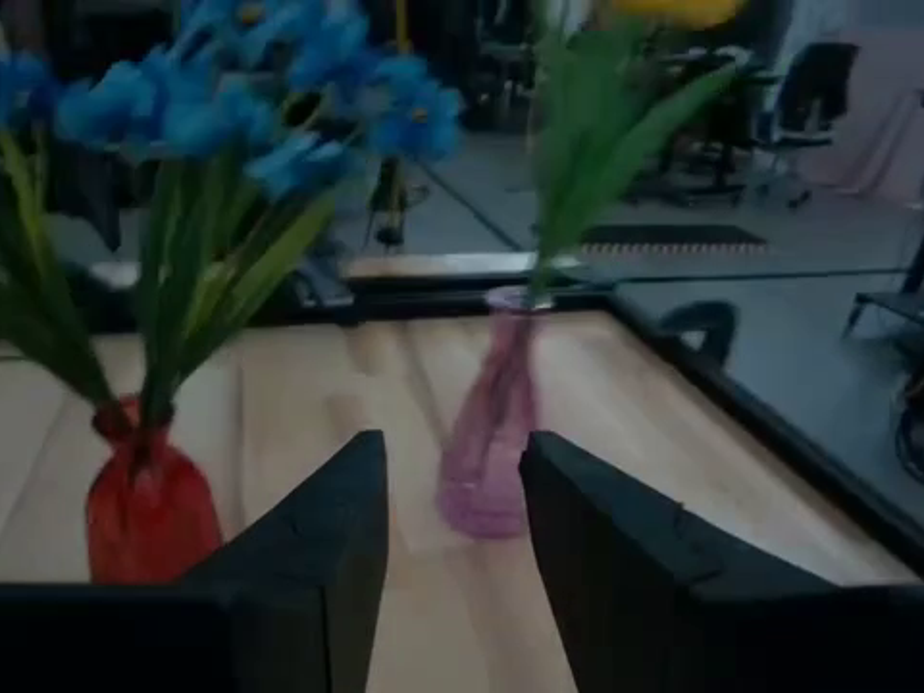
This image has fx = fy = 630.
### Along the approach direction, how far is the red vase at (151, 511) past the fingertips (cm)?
14.2 cm

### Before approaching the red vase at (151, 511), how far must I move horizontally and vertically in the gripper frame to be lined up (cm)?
left: 12.4 cm, down: 11.2 cm

